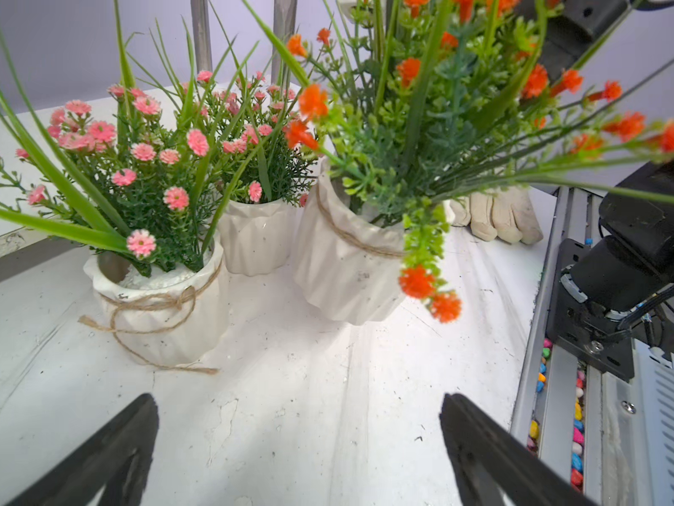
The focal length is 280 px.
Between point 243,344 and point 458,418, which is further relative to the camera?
point 243,344

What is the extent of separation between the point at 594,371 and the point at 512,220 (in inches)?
8.00

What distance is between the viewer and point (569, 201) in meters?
0.555

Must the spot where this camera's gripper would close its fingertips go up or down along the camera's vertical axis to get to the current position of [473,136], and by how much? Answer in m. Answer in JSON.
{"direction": "up", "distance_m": 0.092}

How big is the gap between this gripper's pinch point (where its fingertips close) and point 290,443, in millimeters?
130

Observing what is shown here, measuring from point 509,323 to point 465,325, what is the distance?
0.053 meters

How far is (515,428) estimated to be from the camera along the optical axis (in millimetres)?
248

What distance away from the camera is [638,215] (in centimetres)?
28.6

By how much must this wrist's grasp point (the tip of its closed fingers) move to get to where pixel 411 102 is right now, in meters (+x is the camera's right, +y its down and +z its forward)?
(0.038, -0.102, 0.015)

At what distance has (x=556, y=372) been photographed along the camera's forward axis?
11.55 inches

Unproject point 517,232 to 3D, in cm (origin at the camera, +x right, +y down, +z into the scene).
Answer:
(24.6, -2.7, 42.5)

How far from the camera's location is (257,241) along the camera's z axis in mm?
257

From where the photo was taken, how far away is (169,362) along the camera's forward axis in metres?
0.203

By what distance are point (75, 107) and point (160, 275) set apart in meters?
0.098

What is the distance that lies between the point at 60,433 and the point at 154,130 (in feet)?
0.632

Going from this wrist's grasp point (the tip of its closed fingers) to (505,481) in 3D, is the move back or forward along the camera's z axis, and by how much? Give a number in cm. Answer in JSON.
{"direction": "back", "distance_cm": 1.9}

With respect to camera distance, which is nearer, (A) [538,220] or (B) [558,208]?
(A) [538,220]

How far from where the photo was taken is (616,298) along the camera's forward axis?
318 mm

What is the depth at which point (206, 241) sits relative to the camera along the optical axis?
17.3 centimetres

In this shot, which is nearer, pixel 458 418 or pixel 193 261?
pixel 458 418

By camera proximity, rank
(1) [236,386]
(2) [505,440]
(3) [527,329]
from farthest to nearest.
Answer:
(3) [527,329], (1) [236,386], (2) [505,440]

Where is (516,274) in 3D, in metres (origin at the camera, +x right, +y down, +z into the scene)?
(0.220, 0.025, 0.382)

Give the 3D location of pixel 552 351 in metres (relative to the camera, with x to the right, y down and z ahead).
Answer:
(0.210, 0.091, 0.309)

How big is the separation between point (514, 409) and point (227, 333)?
0.250 meters

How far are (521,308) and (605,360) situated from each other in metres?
0.075

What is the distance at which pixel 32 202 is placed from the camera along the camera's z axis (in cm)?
11.3

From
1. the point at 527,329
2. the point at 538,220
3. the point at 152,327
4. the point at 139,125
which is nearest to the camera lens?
the point at 139,125
